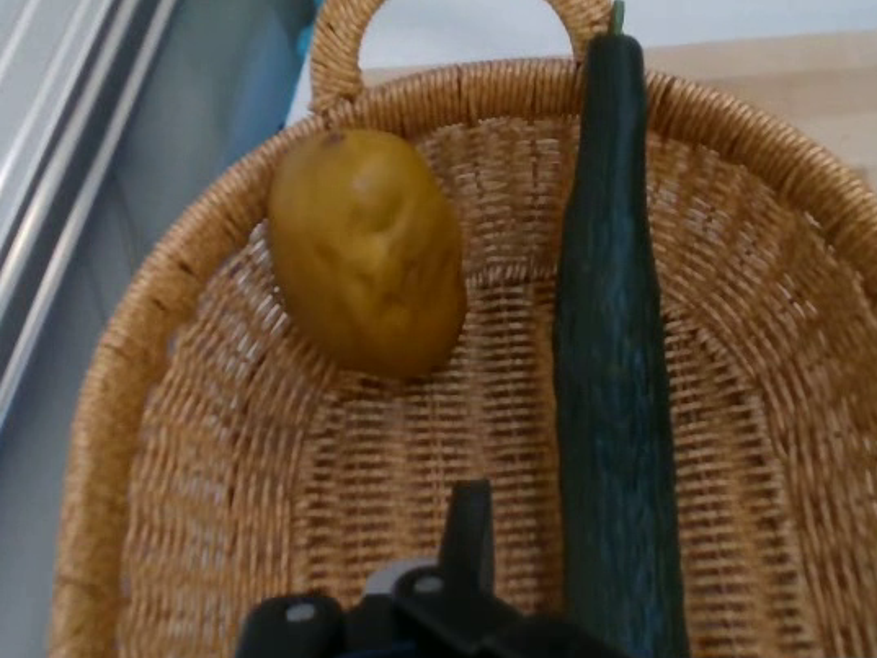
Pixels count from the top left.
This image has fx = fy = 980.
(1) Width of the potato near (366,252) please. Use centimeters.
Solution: 6.3 cm.
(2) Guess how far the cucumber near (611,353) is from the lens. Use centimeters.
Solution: 29.5 cm.
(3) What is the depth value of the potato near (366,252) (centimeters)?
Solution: 30.7 cm.
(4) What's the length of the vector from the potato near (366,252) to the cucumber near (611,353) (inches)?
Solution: 3.2 in.
